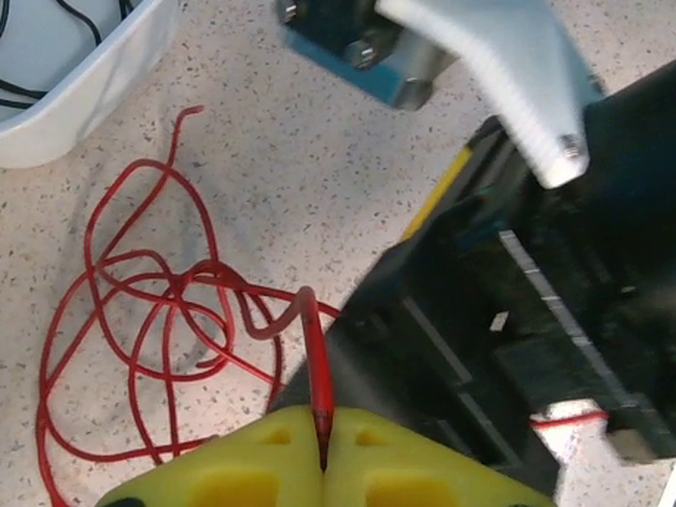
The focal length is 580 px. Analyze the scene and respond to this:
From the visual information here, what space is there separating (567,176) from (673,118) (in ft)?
0.071

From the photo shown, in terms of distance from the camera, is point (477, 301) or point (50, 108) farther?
point (50, 108)

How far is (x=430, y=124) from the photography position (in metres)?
0.326

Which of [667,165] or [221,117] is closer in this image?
[667,165]

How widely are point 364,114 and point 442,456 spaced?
270 mm

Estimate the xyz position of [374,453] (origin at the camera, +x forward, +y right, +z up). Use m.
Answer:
(0.075, 0.005, -0.026)

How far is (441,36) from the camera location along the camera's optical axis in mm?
121

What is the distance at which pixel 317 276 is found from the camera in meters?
0.298

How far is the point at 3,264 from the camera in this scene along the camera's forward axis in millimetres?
282

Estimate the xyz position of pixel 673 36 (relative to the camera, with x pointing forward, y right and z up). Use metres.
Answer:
(0.359, 0.211, 0.136)

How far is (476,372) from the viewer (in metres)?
0.111

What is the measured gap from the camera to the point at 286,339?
0.948 ft

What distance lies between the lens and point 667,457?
11.8 centimetres

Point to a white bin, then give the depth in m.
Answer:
[127,42], 0.256 m

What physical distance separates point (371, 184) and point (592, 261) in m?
0.203

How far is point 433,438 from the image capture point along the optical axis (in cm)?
11.7

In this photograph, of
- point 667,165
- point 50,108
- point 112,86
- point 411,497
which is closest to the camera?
point 411,497

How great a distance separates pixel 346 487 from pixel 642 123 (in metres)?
0.093
